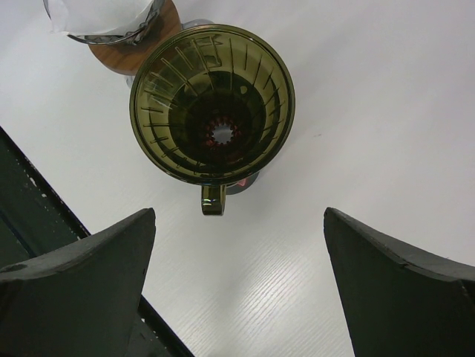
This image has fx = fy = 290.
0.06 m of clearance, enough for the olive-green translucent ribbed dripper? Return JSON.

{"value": false}

